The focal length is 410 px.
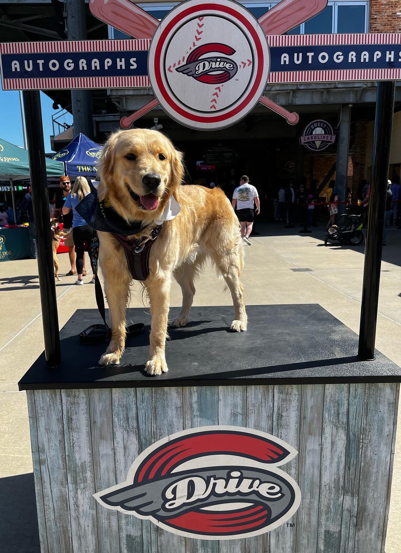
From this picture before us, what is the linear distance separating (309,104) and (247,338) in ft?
48.9

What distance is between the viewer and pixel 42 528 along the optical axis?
2104 mm

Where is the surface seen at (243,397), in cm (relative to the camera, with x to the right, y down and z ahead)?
(21, 60, 203)

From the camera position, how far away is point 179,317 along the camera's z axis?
323 cm

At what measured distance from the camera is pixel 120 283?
7.73 feet

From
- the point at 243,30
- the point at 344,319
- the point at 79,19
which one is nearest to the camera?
the point at 243,30

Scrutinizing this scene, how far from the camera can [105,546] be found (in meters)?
2.12

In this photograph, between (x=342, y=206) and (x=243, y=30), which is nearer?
(x=243, y=30)

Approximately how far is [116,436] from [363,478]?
1.27 meters

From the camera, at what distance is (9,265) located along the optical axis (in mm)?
10422

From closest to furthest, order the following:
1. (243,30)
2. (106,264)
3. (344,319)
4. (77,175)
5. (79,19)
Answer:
(243,30), (106,264), (344,319), (77,175), (79,19)

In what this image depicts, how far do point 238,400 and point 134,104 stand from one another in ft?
47.2

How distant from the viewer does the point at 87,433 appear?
2.04m

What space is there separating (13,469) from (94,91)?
23224 mm

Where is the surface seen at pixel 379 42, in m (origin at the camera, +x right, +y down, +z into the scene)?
(0.82, -1.07, 1.87)

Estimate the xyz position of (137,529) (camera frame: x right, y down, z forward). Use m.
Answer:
(-0.32, 1.29, 2.09)

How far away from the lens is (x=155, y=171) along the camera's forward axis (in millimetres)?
2076

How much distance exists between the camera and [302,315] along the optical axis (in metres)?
3.16

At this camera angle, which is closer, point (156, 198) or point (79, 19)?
point (156, 198)

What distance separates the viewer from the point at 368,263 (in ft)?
6.75

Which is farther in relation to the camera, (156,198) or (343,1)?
(343,1)

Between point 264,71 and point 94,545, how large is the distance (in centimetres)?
250

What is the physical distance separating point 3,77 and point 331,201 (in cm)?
1475
